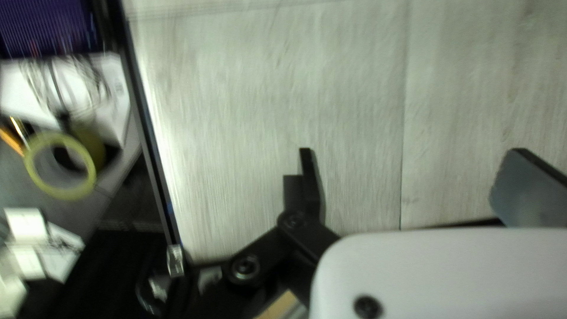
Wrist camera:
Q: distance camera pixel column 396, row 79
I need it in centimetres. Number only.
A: 37.0
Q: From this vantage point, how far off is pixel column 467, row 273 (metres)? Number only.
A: 0.073
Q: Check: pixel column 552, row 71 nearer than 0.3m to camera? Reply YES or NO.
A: NO.
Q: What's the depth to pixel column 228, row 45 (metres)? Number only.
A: 0.335
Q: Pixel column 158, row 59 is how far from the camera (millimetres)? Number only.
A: 333
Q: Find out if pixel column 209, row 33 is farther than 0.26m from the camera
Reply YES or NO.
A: YES.
